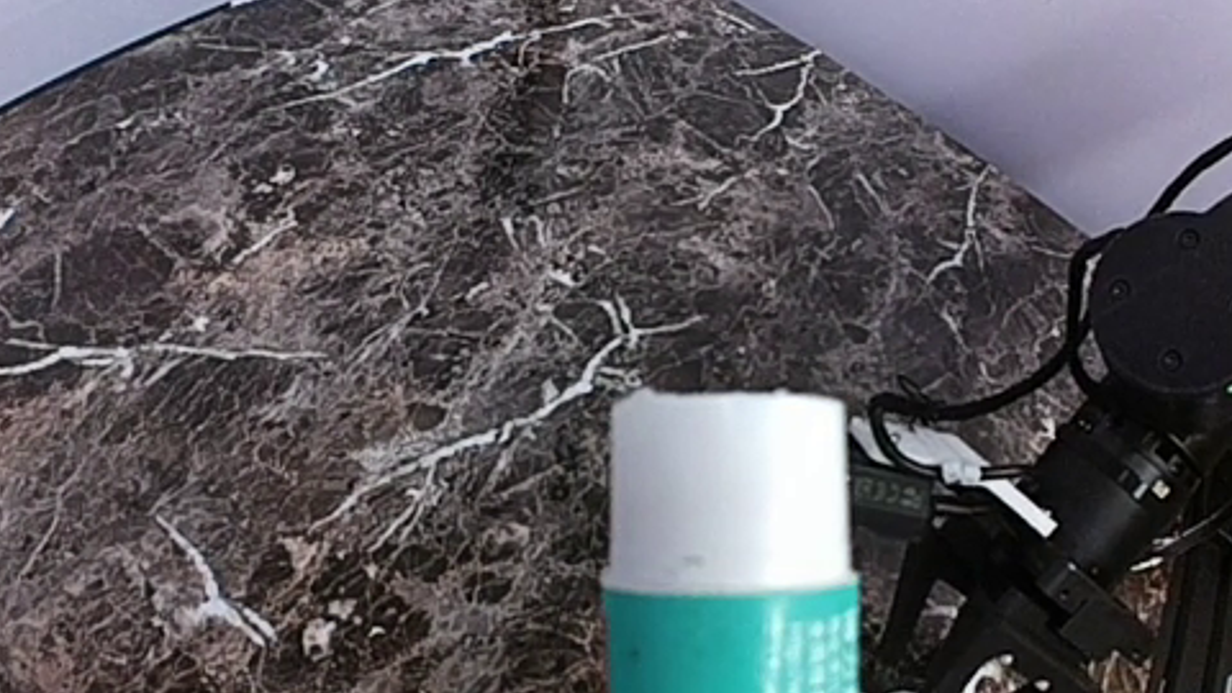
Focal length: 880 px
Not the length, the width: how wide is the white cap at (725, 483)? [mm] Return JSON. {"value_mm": 21}
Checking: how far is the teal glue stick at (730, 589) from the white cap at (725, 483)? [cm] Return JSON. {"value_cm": 0.9}
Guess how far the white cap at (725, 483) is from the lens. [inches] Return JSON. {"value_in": 2.8}
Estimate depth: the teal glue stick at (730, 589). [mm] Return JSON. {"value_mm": 70}
